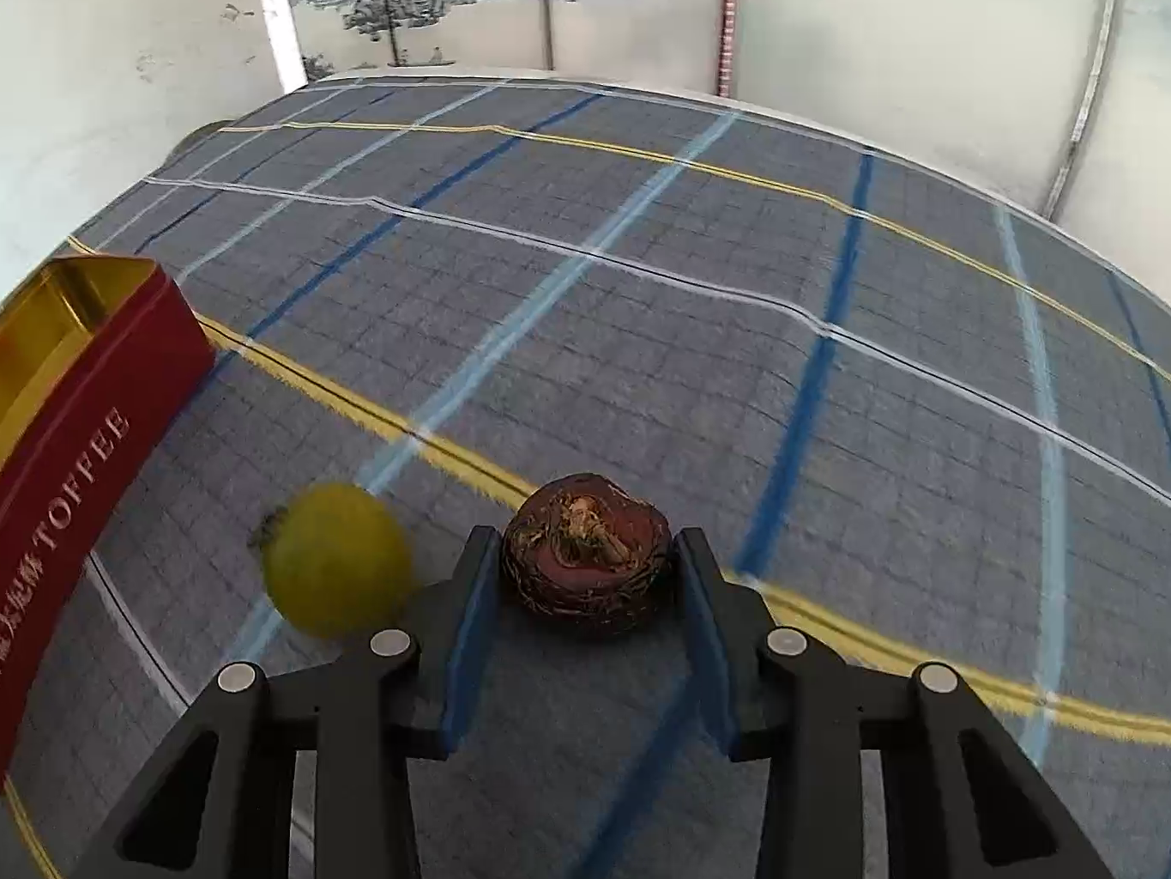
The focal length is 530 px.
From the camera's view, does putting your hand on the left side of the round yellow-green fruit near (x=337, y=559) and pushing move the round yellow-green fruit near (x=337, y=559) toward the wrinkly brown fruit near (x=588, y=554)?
yes

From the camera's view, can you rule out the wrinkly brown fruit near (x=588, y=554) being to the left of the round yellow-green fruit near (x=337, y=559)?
yes

